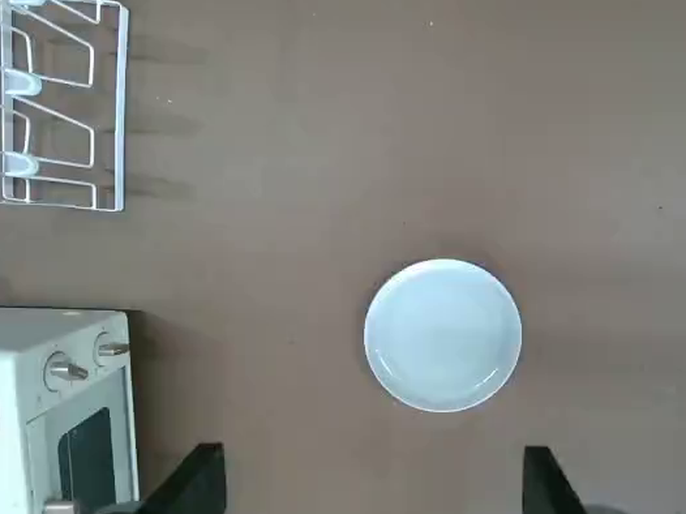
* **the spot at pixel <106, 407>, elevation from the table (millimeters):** 76
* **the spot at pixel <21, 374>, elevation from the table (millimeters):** 195
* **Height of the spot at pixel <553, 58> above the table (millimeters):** 0
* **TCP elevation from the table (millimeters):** 452
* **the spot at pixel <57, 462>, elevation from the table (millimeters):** 161
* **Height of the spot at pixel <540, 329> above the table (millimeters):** 0
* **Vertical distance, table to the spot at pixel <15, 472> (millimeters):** 202
